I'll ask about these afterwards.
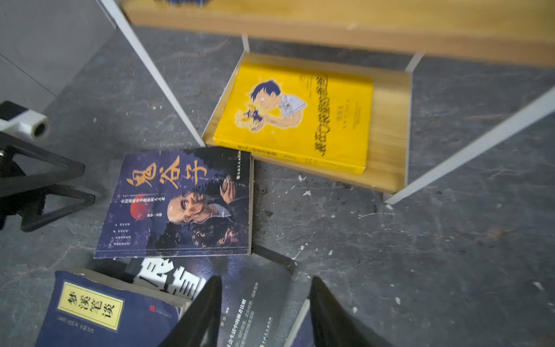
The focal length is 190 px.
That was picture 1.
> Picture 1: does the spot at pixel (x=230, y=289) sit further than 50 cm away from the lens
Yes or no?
No.
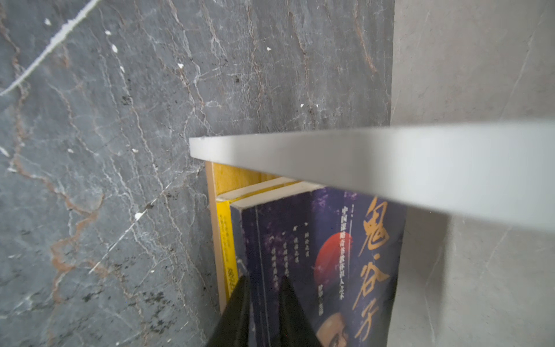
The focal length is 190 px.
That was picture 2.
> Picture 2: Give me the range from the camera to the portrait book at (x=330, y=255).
The camera is 11.1 cm from the portrait book at (x=330, y=255).
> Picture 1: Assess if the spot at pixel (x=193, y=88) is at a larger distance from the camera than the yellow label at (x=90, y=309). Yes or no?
Yes.
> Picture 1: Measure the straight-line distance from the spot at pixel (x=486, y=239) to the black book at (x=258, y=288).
The distance is about 29.0 cm.
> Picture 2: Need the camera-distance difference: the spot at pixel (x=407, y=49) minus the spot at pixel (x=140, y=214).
17.9 cm behind.
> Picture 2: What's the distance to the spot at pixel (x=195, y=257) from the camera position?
Its depth is about 14.2 cm.
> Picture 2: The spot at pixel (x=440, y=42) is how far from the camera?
I'd say 27.4 cm.
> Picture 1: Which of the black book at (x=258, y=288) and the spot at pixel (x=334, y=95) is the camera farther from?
It's the spot at pixel (x=334, y=95).
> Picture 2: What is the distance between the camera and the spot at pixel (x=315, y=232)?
Estimated at 10.2 cm.
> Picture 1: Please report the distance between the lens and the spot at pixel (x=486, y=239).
About 24.3 cm from the camera.
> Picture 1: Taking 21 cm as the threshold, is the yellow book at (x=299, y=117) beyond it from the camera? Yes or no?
Yes.
